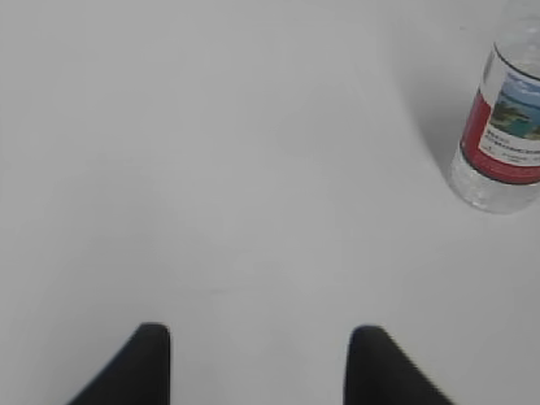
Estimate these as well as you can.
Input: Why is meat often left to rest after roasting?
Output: Resting lets the juices settle, so less liquid runs out when the meat is cut.
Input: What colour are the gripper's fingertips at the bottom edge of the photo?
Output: Black or very dark
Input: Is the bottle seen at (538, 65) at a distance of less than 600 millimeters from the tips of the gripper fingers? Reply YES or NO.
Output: YES
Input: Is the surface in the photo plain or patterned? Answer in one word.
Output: Plain
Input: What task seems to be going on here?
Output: Possibly reaching for a bottle
